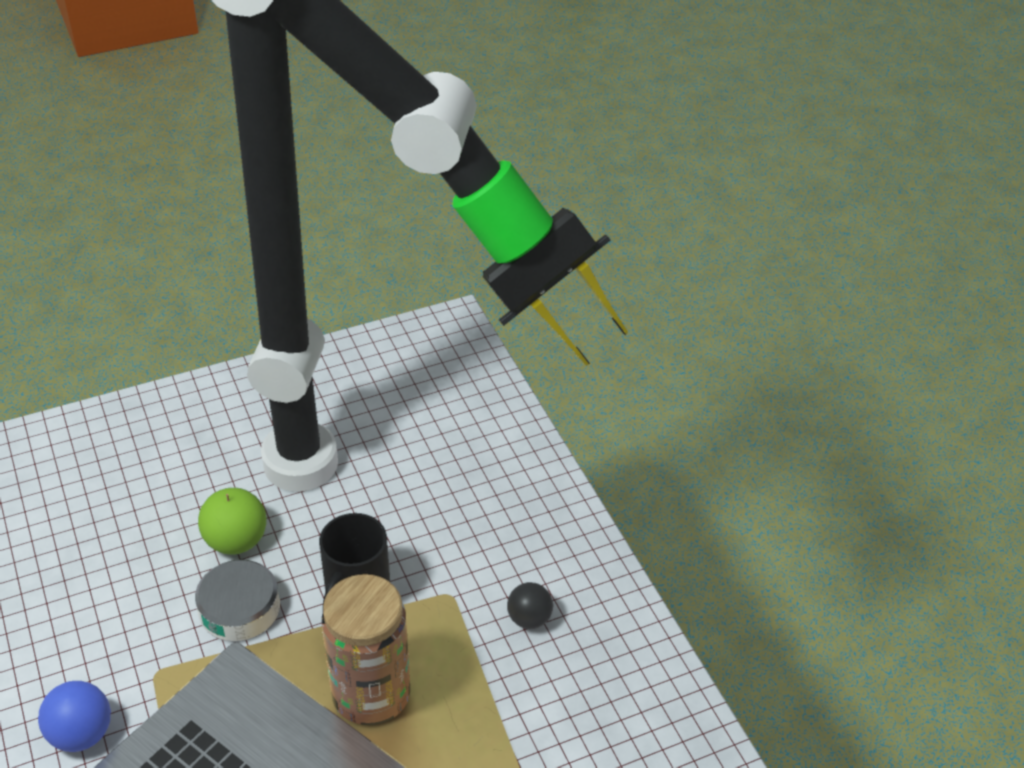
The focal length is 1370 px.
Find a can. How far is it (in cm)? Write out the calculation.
Position in the image: (237, 600)
Edge pixels: (195, 600), (279, 600)
Apparent span = 279 − 195 = 84 px
Physical span ≈ 8.6 cm
Distance from the camera = focal length × physical span / apparent span = 1370 × 8.6 / 84 = 140.3 cm
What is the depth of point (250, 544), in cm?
146.9
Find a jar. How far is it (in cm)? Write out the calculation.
Position in the image: (366, 649)
Edge pixels: (326, 653), (407, 646)
Apparent span = √((407 − 326)² + (653 − 646)²) = 81 px
Physical span ≈ 7.6 cm
Distance from the camera = focal length × physical span / apparent span = 1370 × 7.6 / 81 = 128.5 cm
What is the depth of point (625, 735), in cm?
134.7
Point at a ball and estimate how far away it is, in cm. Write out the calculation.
Position in the image: (530, 605)
Edge pixels: (530, 582), (530, 628)
Apparent span = 628 − 582 = 46 px
Physical span ≈ 4.7 cm
Distance from the camera = focal length × physical span / apparent span = 1370 × 4.7 / 46 = 140.0 cm
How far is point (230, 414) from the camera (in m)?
1.643
